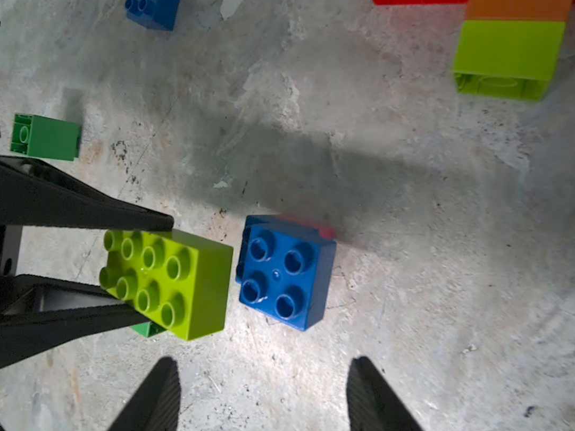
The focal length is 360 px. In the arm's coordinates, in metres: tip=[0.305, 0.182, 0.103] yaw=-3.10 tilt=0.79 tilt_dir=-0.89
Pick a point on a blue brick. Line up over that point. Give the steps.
Blue brick: at (285, 273)
Spot straight below the gripper: (361, 307)
Offset right in the picture ≈ -0.017 m
Offset up in the picture ≈ 0.020 m
Picture right, in the arm's axes = (cos(yaw), sin(yaw)) = (cos(-3.10), sin(-3.10)) = (-0.999, -0.042)
Picture up, in the arm's axes = (-sin(yaw), cos(yaw)) = (0.042, -0.999)
Move = offset right × picture right + offset up × picture up = -0.017 × (-0.999, -0.042) + 0.020 × (0.042, -0.999) = (0.018, -0.019) m
New position = tip + move = (0.305, 0.182) + (0.018, -0.019) = (0.323, 0.163) m
Length of the move = √(0.018² + (-0.019)²) = 0.026 m
Lined up to begin with (within 0.02 m)? 0.026 ≥ 0.02, so no
